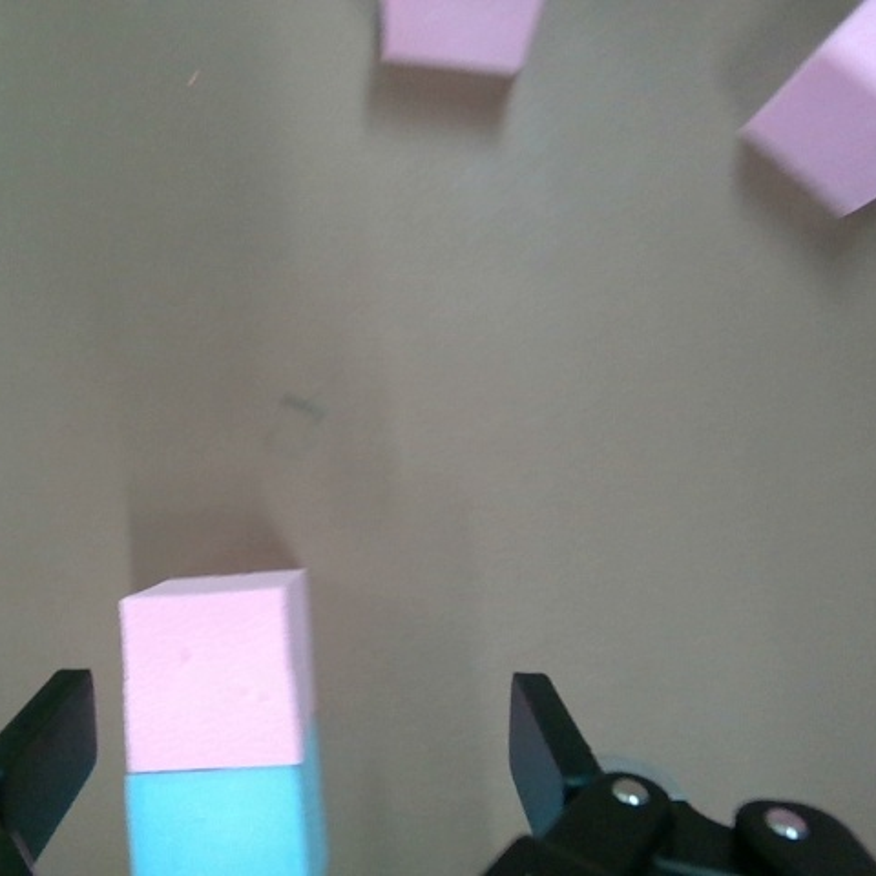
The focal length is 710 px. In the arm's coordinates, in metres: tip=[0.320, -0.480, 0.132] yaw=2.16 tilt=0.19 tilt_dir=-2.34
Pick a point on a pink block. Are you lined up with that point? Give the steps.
Pink block: at (464, 35)
Going straight down, the gripper lands at: (337, 624)
Error right in the image ≈ 0.058 m
Error up in the image ≈ 0.243 m
Image right, in the arm's axes = (cos(yaw), sin(yaw)) = (cos(2.16), sin(2.16)) = (-0.556, 0.831)
Image up, in the arm's axes = (-sin(yaw), cos(yaw)) = (-0.831, -0.556)
Move = error right × image right + error up × image up = 0.058 × (-0.556, 0.831) + 0.243 × (-0.831, -0.556) = (-0.234, -0.087) m
Target = tip + move = (0.320, -0.480) + (-0.234, -0.087) = (0.086, -0.567) m
Length of the move = √((-0.234)² + (-0.087)²) = 0.250 m
Lined up (within 0.02 m)? 0.250 ≥ 0.02, so no
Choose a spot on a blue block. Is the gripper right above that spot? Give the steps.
Blue block: at (201, 822)
Going straight down, the gripper lands at: (337, 624)
Error right in the image ≈ -0.044 m
Error up in the image ≈ -0.057 m
Image right, in the arm's axes = (cos(yaw), sin(yaw)) = (cos(2.16), sin(2.16)) = (-0.556, 0.831)
Image up, in the arm's axes = (-sin(yaw), cos(yaw)) = (-0.831, -0.556)
Move = error right × image right + error up × image up = -0.044 × (-0.556, 0.831) + (-0.057) × (-0.831, -0.556) = (0.072, -0.005) m
Target = tip + move = (0.320, -0.480) + (0.072, -0.005) = (0.392, -0.485) m
Length of the move = √(0.072² + (-0.005)²) = 0.072 m
Lined up (within 0.02 m)? 0.072 ≥ 0.02, so no
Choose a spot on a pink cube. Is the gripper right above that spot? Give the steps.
Pink cube: at (842, 126)
Going straight down, the gripper lands at: (337, 624)
Error right in the image ≈ 0.201 m
Error up in the image ≈ 0.193 m
Image right, in the arm's axes = (cos(yaw), sin(yaw)) = (cos(2.16), sin(2.16)) = (-0.556, 0.831)
Image up, in the arm's axes = (-sin(yaw), cos(yaw)) = (-0.831, -0.556)
Move = error right × image right + error up × image up = 0.201 × (-0.556, 0.831) + 0.193 × (-0.831, -0.556) = (-0.272, 0.060) m
Target = tip + move = (0.320, -0.480) + (-0.272, 0.060) = (0.048, -0.420) m
Length of the move = √((-0.272)² + 0.060²) = 0.279 m
Lined up (within 0.02 m)? 0.279 ≥ 0.02, so no
